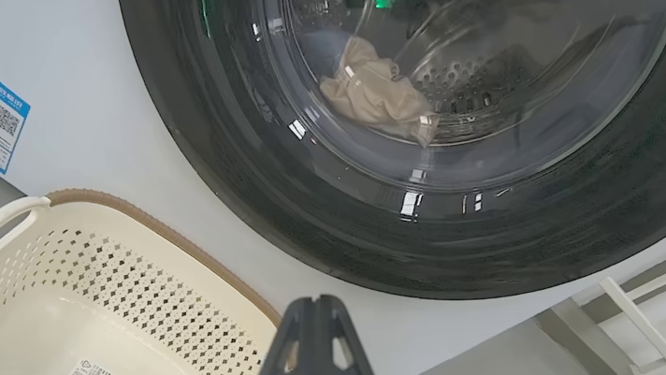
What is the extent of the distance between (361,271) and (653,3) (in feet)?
0.98

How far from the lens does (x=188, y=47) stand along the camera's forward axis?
355 millimetres

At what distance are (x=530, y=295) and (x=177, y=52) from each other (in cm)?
40.5

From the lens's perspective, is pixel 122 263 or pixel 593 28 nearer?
pixel 593 28

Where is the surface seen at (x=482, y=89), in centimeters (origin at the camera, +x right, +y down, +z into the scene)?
(13.5, -8.8, 42.3)

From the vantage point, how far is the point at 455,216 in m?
0.40

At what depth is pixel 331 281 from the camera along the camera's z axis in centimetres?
49.3

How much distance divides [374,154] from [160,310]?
30.0cm

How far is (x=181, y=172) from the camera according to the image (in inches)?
17.70

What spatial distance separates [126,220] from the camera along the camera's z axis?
0.45 m

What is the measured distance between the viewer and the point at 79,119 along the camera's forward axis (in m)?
0.44

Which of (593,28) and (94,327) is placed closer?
(593,28)

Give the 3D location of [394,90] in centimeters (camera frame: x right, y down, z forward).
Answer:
(6.0, -9.5, 46.1)

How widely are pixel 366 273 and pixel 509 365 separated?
88.7 cm

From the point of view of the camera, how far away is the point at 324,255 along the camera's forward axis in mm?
420

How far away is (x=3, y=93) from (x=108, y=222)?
0.16 meters

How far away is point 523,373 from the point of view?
3.767 feet

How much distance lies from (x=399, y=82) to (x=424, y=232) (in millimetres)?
158

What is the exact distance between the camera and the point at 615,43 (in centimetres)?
34.1

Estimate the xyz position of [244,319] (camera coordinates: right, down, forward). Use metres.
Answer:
(-0.098, 0.146, 0.490)
